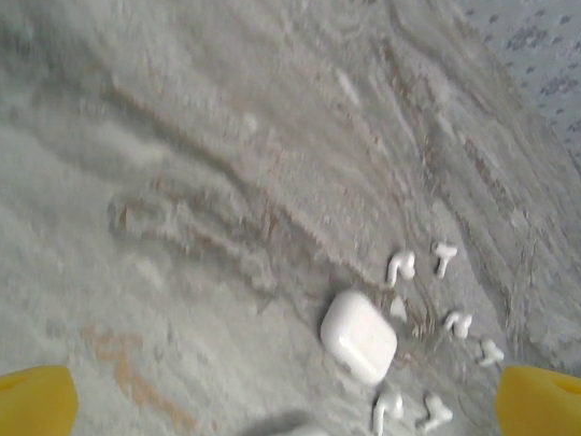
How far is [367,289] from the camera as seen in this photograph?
0.308 meters

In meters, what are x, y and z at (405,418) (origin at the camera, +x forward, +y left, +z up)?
(0.304, -0.084, -0.146)

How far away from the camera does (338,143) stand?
32.1cm

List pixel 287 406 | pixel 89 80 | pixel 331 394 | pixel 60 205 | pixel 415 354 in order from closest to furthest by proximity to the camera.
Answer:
1. pixel 60 205
2. pixel 89 80
3. pixel 287 406
4. pixel 331 394
5. pixel 415 354

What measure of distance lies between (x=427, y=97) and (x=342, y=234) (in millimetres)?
213

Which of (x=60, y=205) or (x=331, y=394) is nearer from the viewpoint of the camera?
(x=60, y=205)

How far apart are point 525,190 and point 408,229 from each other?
0.300 metres

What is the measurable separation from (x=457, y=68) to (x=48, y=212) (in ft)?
1.552

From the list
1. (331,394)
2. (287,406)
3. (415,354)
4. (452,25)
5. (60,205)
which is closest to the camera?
(60,205)

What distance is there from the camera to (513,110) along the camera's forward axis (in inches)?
23.66

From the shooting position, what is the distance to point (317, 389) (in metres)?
0.256

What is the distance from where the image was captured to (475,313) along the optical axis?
0.406 metres

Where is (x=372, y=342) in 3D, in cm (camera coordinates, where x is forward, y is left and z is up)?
(26.7, -5.2, -7.9)

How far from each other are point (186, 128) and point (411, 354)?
23.5 cm

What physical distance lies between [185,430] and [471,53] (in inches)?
21.24

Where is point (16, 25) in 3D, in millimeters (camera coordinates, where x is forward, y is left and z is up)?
(186, 122, 86)

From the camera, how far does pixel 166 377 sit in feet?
0.643

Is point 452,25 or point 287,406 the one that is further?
point 452,25

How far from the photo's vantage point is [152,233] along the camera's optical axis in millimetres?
207

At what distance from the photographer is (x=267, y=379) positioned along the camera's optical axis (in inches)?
9.20

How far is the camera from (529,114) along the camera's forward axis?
64.6 centimetres

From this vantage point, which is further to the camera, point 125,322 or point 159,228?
point 159,228

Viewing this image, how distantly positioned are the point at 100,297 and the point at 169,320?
3.5 cm
